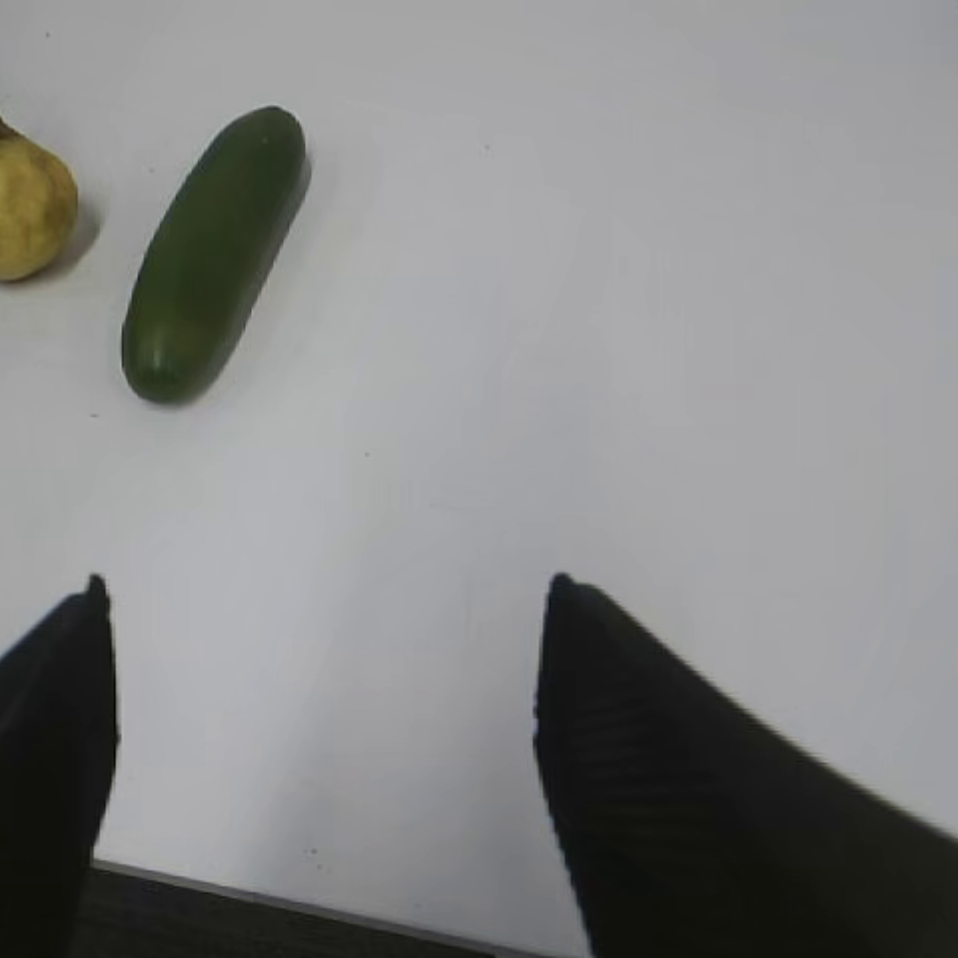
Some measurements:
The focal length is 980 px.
The cucumber at <210, 252> is approximately 2.2 in in width.
